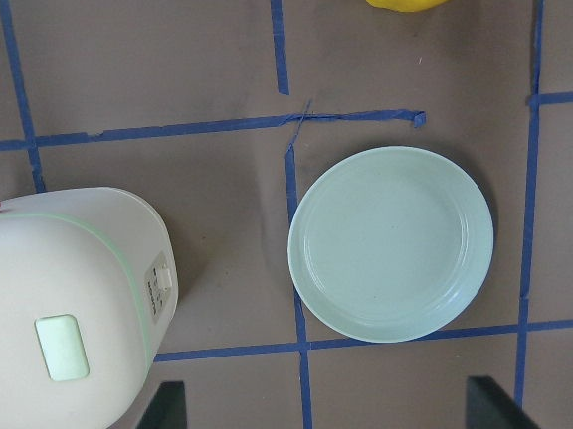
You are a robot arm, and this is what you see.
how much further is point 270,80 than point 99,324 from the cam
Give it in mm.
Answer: 136
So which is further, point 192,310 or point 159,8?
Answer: point 192,310
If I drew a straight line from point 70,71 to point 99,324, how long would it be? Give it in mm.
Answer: 255
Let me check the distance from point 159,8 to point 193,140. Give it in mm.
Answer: 120
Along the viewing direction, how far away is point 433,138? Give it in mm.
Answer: 445
